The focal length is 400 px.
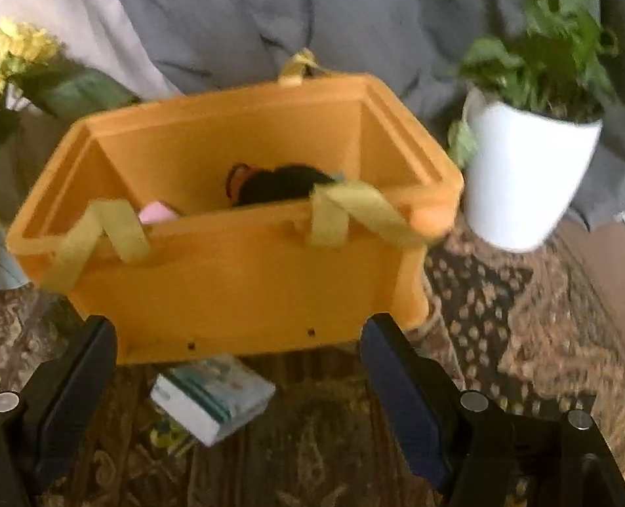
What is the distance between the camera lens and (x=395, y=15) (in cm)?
34.0

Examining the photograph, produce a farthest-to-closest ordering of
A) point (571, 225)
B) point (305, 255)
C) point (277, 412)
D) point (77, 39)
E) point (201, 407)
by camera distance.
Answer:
1. point (571, 225)
2. point (77, 39)
3. point (277, 412)
4. point (305, 255)
5. point (201, 407)

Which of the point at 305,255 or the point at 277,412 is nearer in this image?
the point at 305,255

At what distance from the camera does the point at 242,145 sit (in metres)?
0.369

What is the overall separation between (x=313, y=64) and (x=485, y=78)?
0.153 metres

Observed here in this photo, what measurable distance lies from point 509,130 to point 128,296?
320mm

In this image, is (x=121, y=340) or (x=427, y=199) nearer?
(x=427, y=199)

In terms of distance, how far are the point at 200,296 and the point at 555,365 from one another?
296mm

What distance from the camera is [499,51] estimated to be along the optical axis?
260mm

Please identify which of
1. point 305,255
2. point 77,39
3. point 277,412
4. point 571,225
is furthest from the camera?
point 571,225

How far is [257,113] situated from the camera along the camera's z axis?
34.9cm

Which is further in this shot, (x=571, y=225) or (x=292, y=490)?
(x=571, y=225)

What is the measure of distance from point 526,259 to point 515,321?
0.082 metres

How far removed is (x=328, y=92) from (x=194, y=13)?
0.155 meters

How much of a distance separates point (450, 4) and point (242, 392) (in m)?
0.444

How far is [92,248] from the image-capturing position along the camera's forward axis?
20.2cm

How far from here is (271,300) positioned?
28.2 centimetres

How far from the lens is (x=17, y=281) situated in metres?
0.354

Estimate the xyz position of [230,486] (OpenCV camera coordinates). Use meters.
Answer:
(-0.048, 0.160, 0.239)

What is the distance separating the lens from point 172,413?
0.746 feet

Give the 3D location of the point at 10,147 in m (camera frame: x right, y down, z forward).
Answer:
(-0.270, -0.092, 0.280)

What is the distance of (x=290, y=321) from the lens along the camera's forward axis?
306mm

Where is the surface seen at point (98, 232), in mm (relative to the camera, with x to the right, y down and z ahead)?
(-118, -10, 201)
